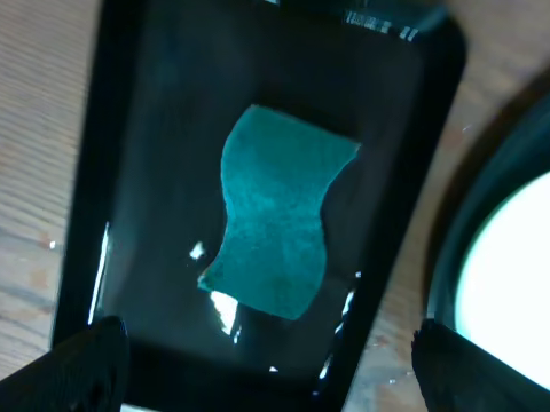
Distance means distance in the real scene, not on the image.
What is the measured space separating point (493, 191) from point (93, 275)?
0.272 m

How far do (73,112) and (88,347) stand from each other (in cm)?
20.7

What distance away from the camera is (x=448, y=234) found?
0.241 meters

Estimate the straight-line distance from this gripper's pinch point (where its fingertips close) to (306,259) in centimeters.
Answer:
13.3

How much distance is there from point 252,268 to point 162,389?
118 mm

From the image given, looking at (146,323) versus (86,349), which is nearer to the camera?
(86,349)

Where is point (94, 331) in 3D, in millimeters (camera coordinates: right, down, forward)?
(-40, 28, 81)

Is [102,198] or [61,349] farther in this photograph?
[102,198]

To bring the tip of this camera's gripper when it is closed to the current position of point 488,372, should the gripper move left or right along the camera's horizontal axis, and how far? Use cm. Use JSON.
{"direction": "right", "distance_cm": 4.0}

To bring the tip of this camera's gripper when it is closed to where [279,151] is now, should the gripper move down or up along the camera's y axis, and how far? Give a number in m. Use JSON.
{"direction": "up", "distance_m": 0.065}

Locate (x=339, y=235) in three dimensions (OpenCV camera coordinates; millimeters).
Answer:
(43, 20, 250)

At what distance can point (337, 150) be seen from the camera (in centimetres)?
21.2

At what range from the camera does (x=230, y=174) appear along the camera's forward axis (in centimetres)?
21.6

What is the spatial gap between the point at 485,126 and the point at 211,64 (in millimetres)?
178

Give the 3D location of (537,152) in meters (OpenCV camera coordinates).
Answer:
(0.167, -0.034, 0.236)

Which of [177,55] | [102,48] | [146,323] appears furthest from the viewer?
[146,323]

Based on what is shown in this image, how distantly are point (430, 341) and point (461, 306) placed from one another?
19.0 centimetres

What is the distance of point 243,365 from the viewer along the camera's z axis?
0.273 m

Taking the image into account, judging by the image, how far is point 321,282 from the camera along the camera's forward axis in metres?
0.232

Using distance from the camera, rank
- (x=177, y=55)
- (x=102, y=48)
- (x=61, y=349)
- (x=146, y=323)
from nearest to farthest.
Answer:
(x=61, y=349) → (x=102, y=48) → (x=177, y=55) → (x=146, y=323)

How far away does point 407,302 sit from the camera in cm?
26.4

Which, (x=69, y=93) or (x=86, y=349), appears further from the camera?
(x=69, y=93)

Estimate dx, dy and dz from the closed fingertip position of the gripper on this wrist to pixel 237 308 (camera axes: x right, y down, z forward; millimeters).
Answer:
(-25, 39, 168)

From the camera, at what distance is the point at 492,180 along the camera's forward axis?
238 mm

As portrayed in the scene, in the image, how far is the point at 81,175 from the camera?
21.1cm

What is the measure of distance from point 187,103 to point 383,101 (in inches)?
4.82

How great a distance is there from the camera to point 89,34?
0.228 m
